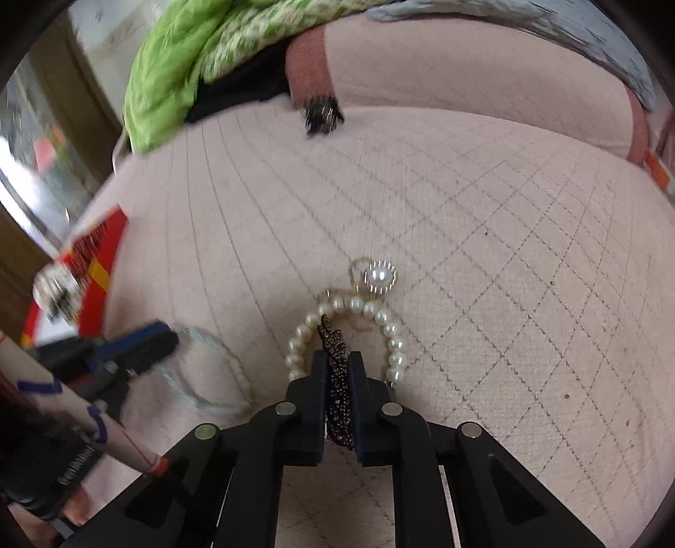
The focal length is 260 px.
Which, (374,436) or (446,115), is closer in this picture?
(374,436)

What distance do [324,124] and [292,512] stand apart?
0.364 meters

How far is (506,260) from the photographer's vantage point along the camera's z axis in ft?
0.497

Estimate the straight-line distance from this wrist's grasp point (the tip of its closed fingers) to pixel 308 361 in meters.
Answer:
0.021

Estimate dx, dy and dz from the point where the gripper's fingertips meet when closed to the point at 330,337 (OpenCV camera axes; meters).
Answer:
(-0.003, -0.012, 0.008)

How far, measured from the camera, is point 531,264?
146mm

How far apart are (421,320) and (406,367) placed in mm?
30

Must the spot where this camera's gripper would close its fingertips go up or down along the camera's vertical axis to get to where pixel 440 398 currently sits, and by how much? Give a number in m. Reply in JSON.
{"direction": "down", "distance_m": 0.020}

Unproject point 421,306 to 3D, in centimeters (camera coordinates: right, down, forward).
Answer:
(5.3, 0.9, 14.9)

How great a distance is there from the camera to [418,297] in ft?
0.498

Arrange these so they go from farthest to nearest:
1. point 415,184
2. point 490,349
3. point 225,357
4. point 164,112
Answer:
point 164,112
point 415,184
point 225,357
point 490,349

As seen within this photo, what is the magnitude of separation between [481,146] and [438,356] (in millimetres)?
248

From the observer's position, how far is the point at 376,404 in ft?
0.276

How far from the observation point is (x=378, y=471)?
0.105 m

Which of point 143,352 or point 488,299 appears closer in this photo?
point 143,352

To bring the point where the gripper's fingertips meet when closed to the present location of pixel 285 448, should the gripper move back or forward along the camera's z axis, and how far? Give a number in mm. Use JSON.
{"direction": "back", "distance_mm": 63}

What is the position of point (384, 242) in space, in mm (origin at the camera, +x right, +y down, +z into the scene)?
(36, -34, 177)

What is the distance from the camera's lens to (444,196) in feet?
0.628

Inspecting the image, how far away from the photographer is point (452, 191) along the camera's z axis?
0.193 meters

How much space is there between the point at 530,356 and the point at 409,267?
0.322 feet

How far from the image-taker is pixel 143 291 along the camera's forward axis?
200 mm

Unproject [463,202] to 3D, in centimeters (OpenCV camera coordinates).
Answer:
(10.7, -7.3, 18.5)

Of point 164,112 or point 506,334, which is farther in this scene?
point 164,112

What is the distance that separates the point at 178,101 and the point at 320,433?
25.96 inches

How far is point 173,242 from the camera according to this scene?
227 mm

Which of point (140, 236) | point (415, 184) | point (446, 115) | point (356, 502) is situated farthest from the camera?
point (446, 115)

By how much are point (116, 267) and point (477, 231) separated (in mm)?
377
